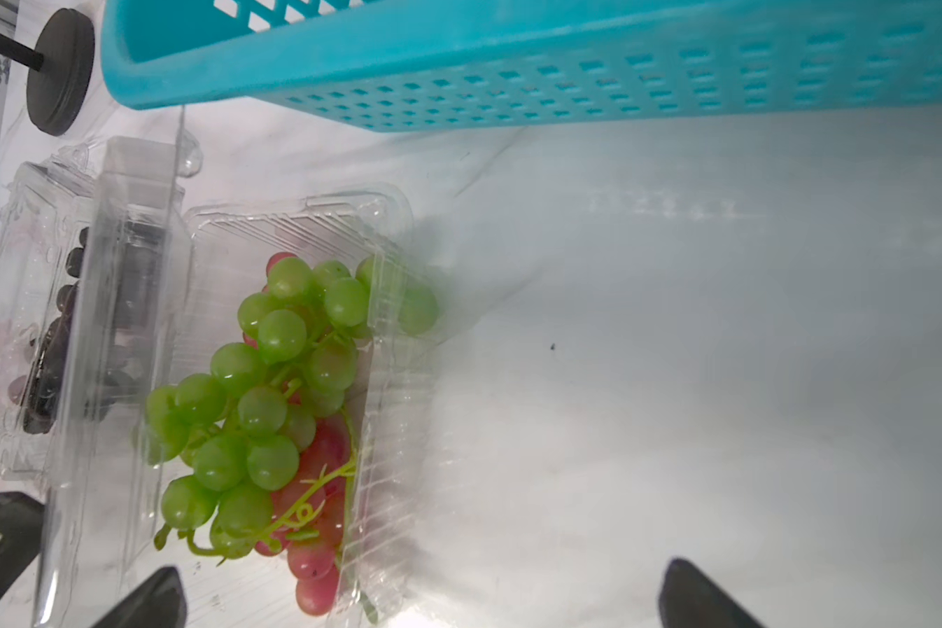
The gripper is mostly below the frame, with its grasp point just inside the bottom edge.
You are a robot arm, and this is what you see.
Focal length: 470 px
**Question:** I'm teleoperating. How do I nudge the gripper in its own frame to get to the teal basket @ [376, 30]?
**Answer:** Move 0.8 centimeters to the left, 9.7 centimeters up and 4.4 centimeters forward.

